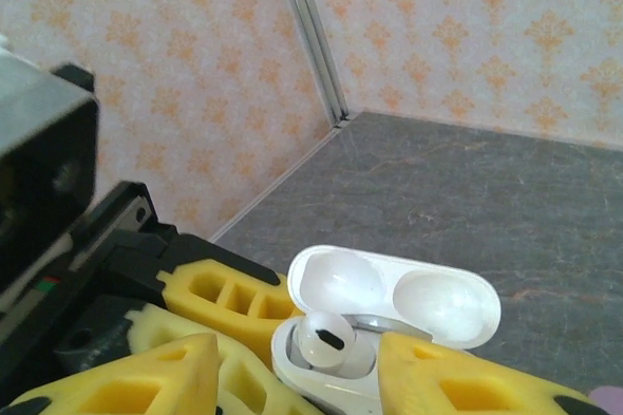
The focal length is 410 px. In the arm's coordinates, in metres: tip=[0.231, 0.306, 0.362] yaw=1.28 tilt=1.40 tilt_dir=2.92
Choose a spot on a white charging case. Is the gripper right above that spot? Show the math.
White charging case: at (449, 303)
Spot straight below the gripper: (331, 402)
Error right in the image ≈ 0.037 m
Error up in the image ≈ 0.022 m
Image right, in the arm's axes = (cos(yaw), sin(yaw)) = (cos(1.28), sin(1.28)) = (0.287, 0.958)
Image up, in the arm's axes = (-sin(yaw), cos(yaw)) = (-0.958, 0.287)
Move = error right × image right + error up × image up = 0.037 × (0.287, 0.958) + 0.022 × (-0.958, 0.287) = (-0.010, 0.042) m
New position = tip + move = (0.231, 0.306) + (-0.010, 0.042) = (0.221, 0.348) m
Length of the move = √((-0.010)² + 0.042²) = 0.043 m
Lined up (within 0.02 m)? 0.043 ≥ 0.02, so no
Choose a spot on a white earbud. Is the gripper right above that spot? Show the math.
White earbud: at (339, 351)
Spot straight below the gripper: (331, 402)
Error right in the image ≈ 0.006 m
Error up in the image ≈ 0.008 m
Image right, in the arm's axes = (cos(yaw), sin(yaw)) = (cos(1.28), sin(1.28)) = (0.287, 0.958)
Image up, in the arm's axes = (-sin(yaw), cos(yaw)) = (-0.958, 0.287)
Move = error right × image right + error up × image up = 0.006 × (0.287, 0.958) + 0.008 × (-0.958, 0.287) = (-0.006, 0.008) m
New position = tip + move = (0.231, 0.306) + (-0.006, 0.008) = (0.225, 0.314) m
Length of the move = √((-0.006)² + 0.008²) = 0.010 m
Lined up (within 0.02 m)? 0.010 < 0.02, so yes
